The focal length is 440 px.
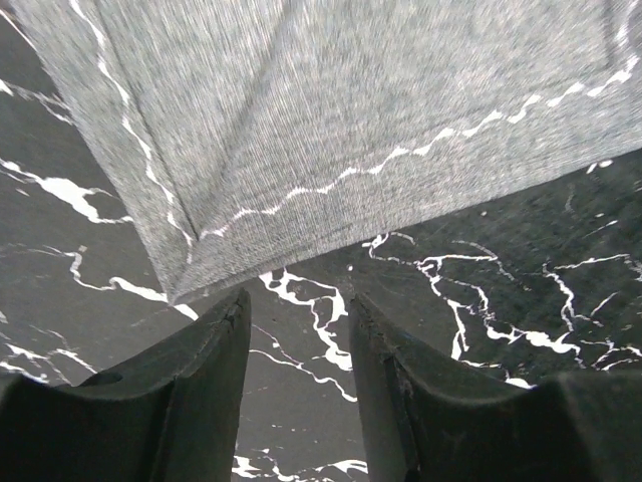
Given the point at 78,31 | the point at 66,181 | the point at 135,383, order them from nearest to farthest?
1. the point at 135,383
2. the point at 78,31
3. the point at 66,181

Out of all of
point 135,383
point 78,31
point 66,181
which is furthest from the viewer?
point 66,181

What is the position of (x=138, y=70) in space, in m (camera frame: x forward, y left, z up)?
(0.177, 0.076, 0.071)

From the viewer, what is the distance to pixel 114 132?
0.610 feet

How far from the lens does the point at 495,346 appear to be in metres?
0.247

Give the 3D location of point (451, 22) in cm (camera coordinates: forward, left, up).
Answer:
(17.5, -5.2, 8.7)

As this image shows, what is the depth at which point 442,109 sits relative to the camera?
18.3 centimetres

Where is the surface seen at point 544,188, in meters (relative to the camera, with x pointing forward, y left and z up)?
(0.210, -0.106, 0.025)

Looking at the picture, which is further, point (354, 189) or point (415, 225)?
point (415, 225)

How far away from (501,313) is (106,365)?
8.66 inches

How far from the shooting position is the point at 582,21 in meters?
0.175

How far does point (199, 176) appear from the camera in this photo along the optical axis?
0.651 feet

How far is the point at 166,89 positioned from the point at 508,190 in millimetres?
154

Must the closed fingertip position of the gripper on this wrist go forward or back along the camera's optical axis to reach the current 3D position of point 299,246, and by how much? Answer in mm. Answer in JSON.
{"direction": "forward", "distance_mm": 51}

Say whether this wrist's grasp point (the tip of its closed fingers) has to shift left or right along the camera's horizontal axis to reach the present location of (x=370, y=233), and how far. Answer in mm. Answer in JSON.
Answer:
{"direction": "right", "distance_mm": 31}

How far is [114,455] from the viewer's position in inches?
1.98

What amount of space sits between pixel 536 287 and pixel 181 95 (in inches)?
7.88

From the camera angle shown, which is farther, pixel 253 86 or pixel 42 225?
pixel 42 225

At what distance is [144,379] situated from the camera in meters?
0.073

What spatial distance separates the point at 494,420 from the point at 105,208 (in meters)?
0.200

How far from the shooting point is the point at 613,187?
0.212 metres

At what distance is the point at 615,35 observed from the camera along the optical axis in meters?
0.176

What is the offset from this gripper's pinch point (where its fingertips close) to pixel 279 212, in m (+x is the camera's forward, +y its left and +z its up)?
(0.045, 0.010, 0.032)

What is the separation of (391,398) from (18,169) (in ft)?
0.652

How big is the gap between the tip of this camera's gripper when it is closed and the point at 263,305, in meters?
0.083

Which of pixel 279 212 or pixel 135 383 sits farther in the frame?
pixel 279 212

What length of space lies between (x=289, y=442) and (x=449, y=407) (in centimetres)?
24.9
